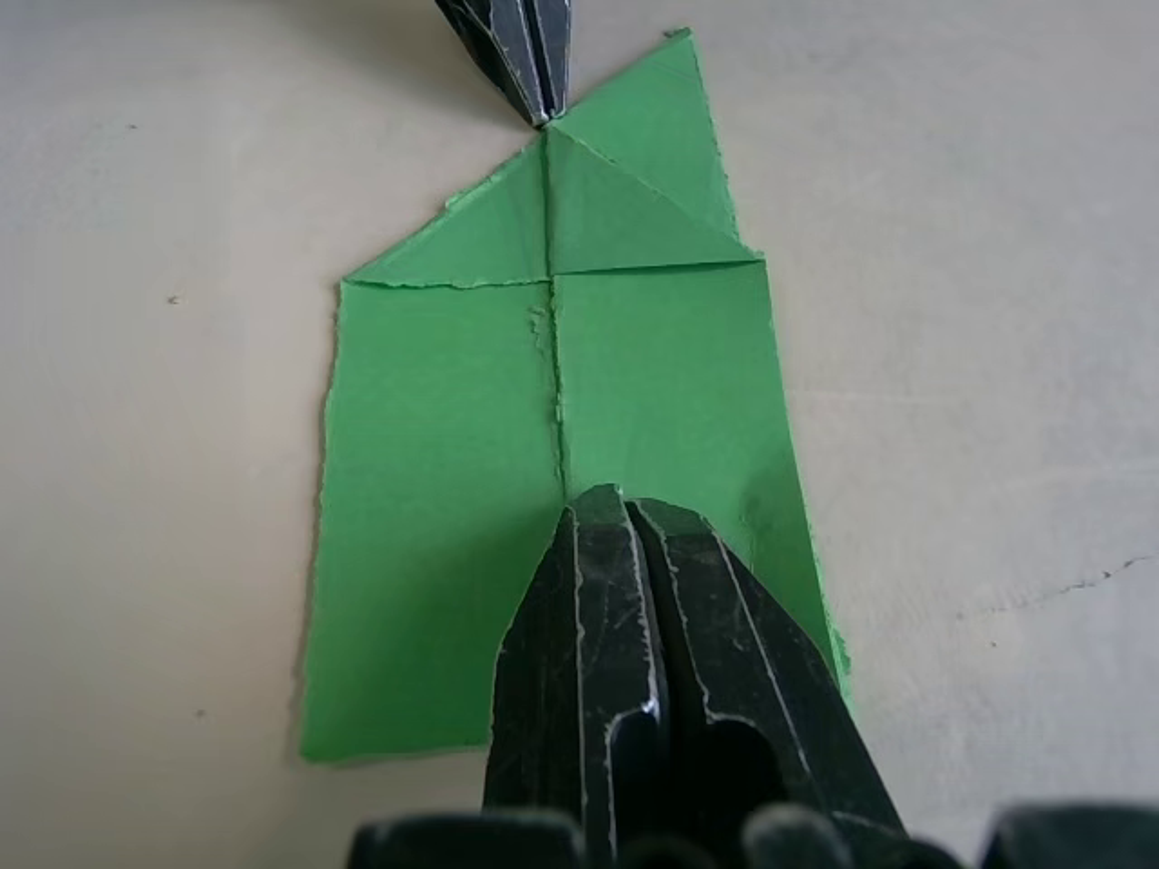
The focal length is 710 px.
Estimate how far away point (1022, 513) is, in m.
0.114
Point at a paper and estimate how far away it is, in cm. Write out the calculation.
Pixel: (562, 339)
Edges: (327, 437), (773, 351)
Apparent size = √((773 − 327)² + (437 − 351)²) = 454 px
Actual size ≈ 7.7 cm
Distance = focal length × actual size ÷ apparent size = 710 × 7.7 ÷ 454 = 12.0 cm
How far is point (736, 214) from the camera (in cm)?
13.8
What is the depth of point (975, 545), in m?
0.111
